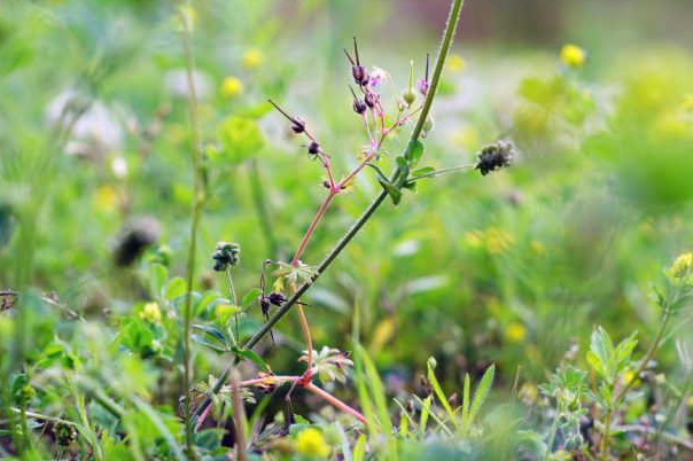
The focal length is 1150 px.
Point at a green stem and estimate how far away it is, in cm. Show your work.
Pixel: (235, 304)
Edges: (228, 267), (239, 344)
Size in the image = sqrt((239 - 228)^2 + (344 - 267)^2) = 78 px
Actual size: about 2.2 cm
Distance = focal length * actual size / size in the image = 1150 * 2.2 / 78 = 32.4 cm
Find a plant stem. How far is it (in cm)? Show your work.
Pixel: (294, 287)
Edges: (308, 379), (331, 186)
Size in the image = sqrt((331 - 308)^2 + (379 - 186)^2) = 194 px
Actual size: about 5.5 cm
Distance = focal length * actual size / size in the image = 1150 * 5.5 / 194 = 32.6 cm
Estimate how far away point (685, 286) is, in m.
0.351
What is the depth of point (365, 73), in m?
0.325
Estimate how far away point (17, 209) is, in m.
0.290
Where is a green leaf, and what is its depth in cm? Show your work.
Pixel: (482, 392)
Edges: (469, 423), (493, 365)
Size in the image = sqrt((493 - 469)^2 + (423 - 365)^2) = 63 px
Actual size: about 1.8 cm
Distance = focal length * actual size / size in the image = 1150 * 1.8 / 63 = 32.9 cm
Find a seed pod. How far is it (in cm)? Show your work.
Pixel: (135, 240)
Edges: (115, 264), (153, 218)
Size in the image = sqrt((153 - 115)^2 + (264 - 218)^2) = 60 px
Actual size: about 1.7 cm
Distance = focal length * actual size / size in the image = 1150 * 1.7 / 60 = 32.6 cm
